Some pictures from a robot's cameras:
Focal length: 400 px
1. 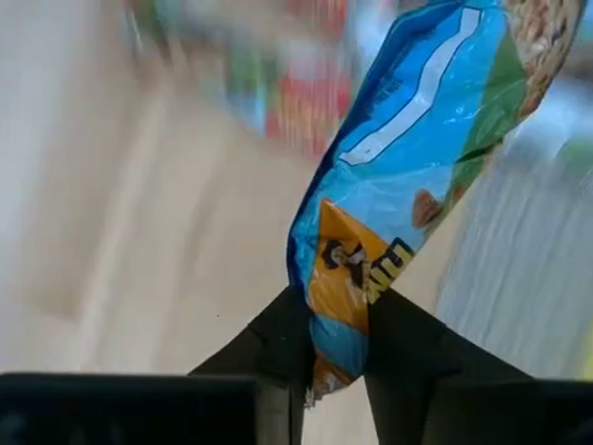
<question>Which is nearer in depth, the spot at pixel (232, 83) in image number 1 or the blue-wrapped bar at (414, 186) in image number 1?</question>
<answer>blue-wrapped bar at (414, 186) in image number 1</answer>
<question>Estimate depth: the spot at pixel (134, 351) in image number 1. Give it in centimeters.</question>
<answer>21.0</answer>
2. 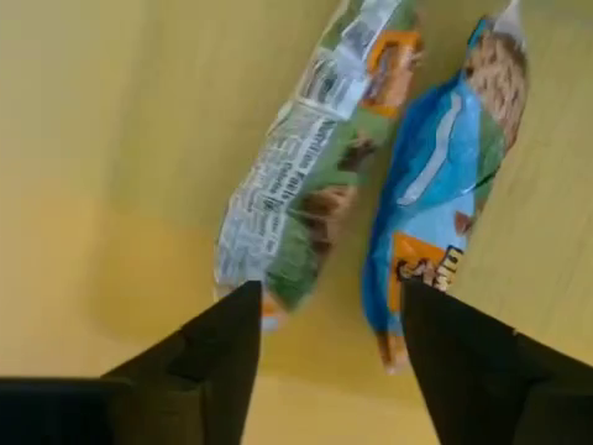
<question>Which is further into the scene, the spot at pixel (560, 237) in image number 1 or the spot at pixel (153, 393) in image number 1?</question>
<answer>spot at pixel (560, 237) in image number 1</answer>
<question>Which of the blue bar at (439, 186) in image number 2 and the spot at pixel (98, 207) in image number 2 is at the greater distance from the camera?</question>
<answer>spot at pixel (98, 207) in image number 2</answer>
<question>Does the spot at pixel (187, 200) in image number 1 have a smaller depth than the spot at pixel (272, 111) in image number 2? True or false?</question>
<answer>false</answer>
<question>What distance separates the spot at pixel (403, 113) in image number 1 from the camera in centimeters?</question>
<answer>8.3</answer>
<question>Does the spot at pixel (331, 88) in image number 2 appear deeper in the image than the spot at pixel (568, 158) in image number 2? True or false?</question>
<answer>false</answer>
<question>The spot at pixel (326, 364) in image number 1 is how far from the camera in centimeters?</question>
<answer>8.0</answer>
